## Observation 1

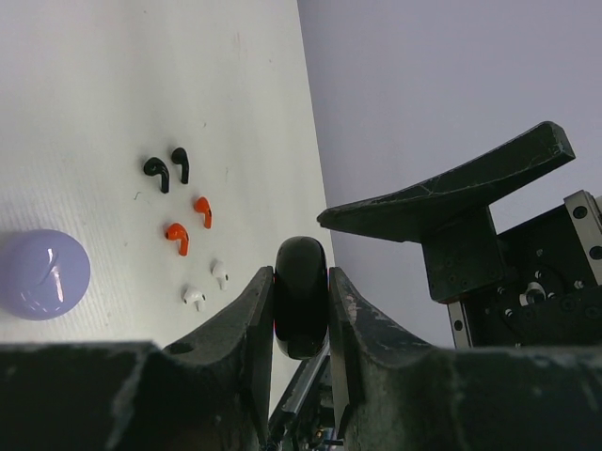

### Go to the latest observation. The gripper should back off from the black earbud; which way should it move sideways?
right

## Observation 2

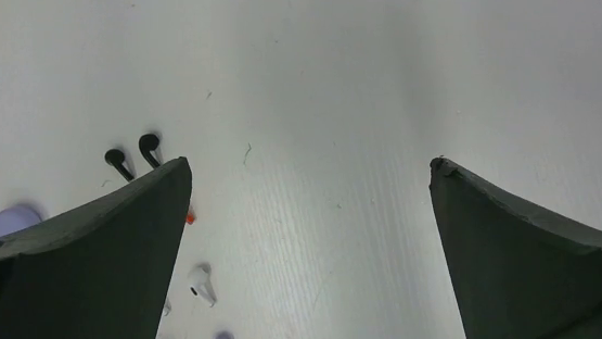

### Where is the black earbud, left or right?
left

